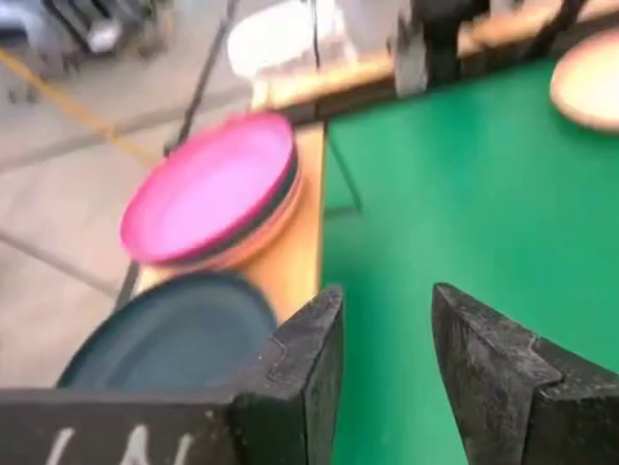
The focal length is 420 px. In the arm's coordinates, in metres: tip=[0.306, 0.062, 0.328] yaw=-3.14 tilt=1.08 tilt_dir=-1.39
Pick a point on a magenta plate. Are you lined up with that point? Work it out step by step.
Magenta plate: at (210, 187)
Where the gripper would land if it went straight down: below the image
Gap right in the image ≈ -0.213 m
Gap up in the image ≈ 0.258 m
Image right, in the arm's axes = (cos(yaw), sin(yaw)) = (cos(-3.14), sin(-3.14)) = (-1.000, -0.002)
Image up, in the arm's axes = (-sin(yaw), cos(yaw)) = (0.002, -1.000)
Move = gap right * image right + gap up * image up = -0.213 * (-1.000, -0.002) + 0.258 * (0.002, -1.000) = (0.214, -0.258) m
Target = tip + move = (0.306, 0.062) + (0.214, -0.258) = (0.520, -0.196) m
Length of the move = sqrt(0.214^2 + (-0.258)^2) = 0.335 m
Lined up (within 0.02 m)? 0.335 >= 0.02, so no
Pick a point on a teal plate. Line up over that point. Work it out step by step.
Teal plate: at (176, 341)
Where the gripper would land if it went straight down: below the image
Gap right in the image ≈ -0.218 m
Gap up in the image ≈ 0.097 m
Image right, in the arm's axes = (cos(yaw), sin(yaw)) = (cos(-3.14), sin(-3.14)) = (-1.000, -0.002)
Image up, in the arm's axes = (-sin(yaw), cos(yaw)) = (0.002, -1.000)
Move = gap right * image right + gap up * image up = -0.218 * (-1.000, -0.002) + 0.097 * (0.002, -1.000) = (0.218, -0.097) m
Target = tip + move = (0.306, 0.062) + (0.218, -0.097) = (0.524, -0.035) m
Length of the move = sqrt(0.218^2 + (-0.097)^2) = 0.239 m
Lined up already (within 0.02 m)? 0.239 >= 0.02, so no
